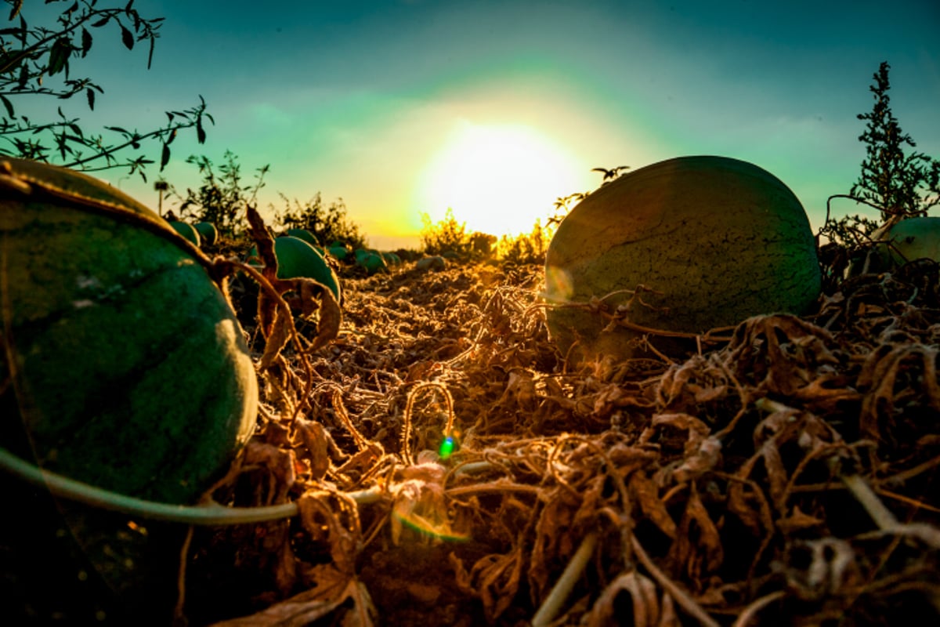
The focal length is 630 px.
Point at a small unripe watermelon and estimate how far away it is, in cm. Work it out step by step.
Pixel: (678, 255)
Edge pixels: (547, 288), (808, 222)
Span in pixels = sqrt((808 - 547)^2 + (288 - 222)^2) = 269 px
Actual span: about 29.1 cm
Distance = focal length * actual span / span in pixels = 630 * 29.1 / 269 = 68.2 cm
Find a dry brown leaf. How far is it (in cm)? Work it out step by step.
Pixel: (695, 543)
Edge pixels: (694, 483), (695, 588)
Span in pixels = sqrt((695 - 694)^2 + (588 - 483)^2) = 105 px
Actual span: about 6.0 cm
Distance = focal length * actual span / span in pixels = 630 * 6.0 / 105 = 36.0 cm
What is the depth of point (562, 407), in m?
0.592
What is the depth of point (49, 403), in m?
0.355
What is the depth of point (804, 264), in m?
0.683
